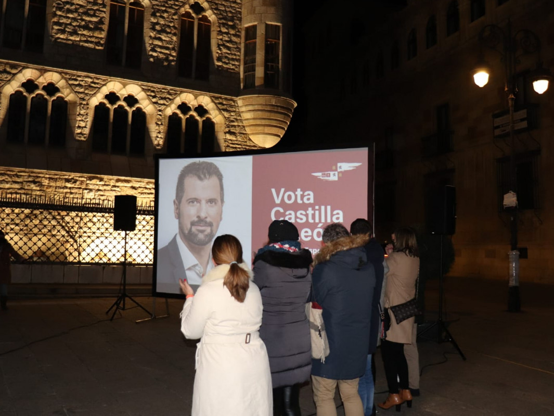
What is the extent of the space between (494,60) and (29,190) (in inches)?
642

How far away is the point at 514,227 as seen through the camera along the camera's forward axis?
11.2m

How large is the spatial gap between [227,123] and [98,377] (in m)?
13.3

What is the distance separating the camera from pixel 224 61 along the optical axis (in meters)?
18.0

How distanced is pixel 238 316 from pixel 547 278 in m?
15.6

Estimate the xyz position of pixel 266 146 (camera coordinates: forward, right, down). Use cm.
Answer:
(1751, -36, -210)

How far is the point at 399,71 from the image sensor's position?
2419 centimetres

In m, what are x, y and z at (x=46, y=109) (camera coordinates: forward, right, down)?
(15.88, -7.18, -3.08)

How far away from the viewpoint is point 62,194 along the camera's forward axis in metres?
15.6

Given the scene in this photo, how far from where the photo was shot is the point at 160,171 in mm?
7710

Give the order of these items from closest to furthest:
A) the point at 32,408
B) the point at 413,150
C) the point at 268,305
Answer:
the point at 268,305 < the point at 32,408 < the point at 413,150

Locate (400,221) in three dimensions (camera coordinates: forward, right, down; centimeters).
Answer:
(2333, 562, 59)

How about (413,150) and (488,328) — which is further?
(413,150)

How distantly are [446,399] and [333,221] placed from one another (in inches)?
94.2

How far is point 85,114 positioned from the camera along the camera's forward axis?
16.1 meters

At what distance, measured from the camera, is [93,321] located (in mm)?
9038

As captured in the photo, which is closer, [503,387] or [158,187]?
[503,387]

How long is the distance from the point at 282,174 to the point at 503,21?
15176mm

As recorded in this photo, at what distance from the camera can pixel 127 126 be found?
16850 millimetres

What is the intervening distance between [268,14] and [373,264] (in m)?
15.1

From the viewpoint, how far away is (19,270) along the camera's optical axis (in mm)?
13068

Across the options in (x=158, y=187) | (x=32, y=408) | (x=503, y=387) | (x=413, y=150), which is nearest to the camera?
(x=32, y=408)

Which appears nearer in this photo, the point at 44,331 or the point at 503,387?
the point at 503,387
